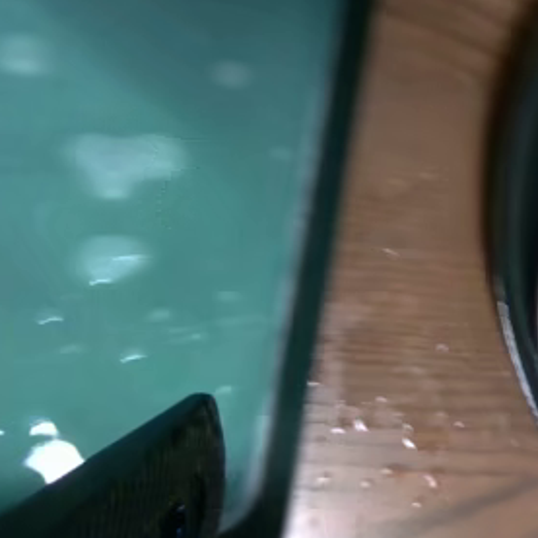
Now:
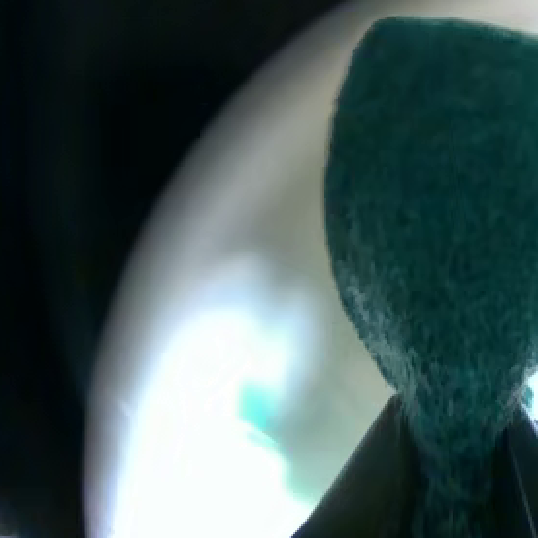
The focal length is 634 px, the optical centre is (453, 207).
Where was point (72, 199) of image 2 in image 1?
[518, 164]
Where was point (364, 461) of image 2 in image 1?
on the gripper
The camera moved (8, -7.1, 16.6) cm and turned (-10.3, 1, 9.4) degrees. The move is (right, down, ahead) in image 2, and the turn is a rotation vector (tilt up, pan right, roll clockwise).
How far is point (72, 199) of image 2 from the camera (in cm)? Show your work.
In image 1: (518, 164)
Lens distortion: small
With the camera's turn undone = (518, 164) rotated by (10.3, -1, -9.4) degrees = (491, 38)
Shift in x = 491 - 72 = 419 px
Pixels from centre = 491 - 453 = 38 px
Depth = (focal length · move right - pixels from centre · move ahead) / shift = (634 · 8 - 38 · 16.6) / 419 = (5072 - 630.8) / 419 = 4441.2 / 419 = 10.6 cm
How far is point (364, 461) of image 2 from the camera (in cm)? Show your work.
In image 1: it moves with the camera, so can't triangulate
Depth by eye ≈ 7.2 cm
